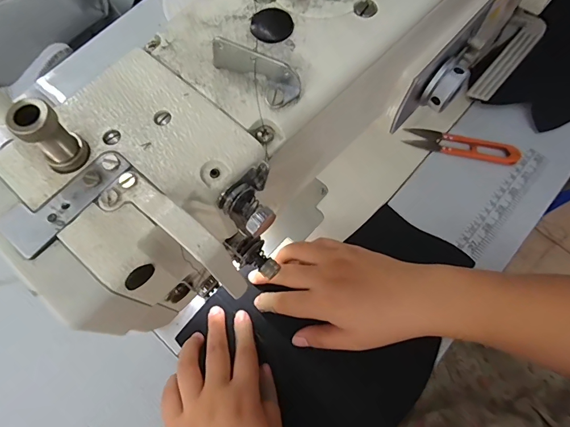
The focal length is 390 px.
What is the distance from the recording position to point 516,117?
0.432 metres

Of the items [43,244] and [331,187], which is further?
[331,187]

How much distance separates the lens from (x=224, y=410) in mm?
290

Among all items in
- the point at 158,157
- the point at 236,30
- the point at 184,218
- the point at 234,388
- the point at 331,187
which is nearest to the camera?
the point at 184,218

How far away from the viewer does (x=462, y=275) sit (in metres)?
0.322

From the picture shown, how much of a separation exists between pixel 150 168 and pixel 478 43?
26.1 centimetres

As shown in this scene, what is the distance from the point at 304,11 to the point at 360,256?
202 mm

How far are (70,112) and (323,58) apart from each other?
120 mm

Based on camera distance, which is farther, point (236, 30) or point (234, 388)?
point (234, 388)

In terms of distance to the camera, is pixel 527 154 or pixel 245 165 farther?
pixel 527 154

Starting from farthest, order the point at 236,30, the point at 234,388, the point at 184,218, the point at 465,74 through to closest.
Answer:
the point at 234,388 → the point at 465,74 → the point at 236,30 → the point at 184,218

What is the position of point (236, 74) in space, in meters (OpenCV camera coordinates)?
(-0.023, -0.066, 0.184)

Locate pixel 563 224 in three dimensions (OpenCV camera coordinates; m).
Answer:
(0.840, 0.033, 1.185)

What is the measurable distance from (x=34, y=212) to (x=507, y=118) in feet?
1.488

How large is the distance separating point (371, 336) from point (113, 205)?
0.229 metres

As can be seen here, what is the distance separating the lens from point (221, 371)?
311mm

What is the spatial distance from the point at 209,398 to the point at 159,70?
238 millimetres

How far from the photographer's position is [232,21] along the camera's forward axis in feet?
0.642

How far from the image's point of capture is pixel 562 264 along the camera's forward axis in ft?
3.802

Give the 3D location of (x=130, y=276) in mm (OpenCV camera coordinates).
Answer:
(-63, 26, 159)

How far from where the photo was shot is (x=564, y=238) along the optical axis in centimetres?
117.6

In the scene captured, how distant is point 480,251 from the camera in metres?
0.384

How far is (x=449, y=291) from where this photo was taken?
31.3 cm
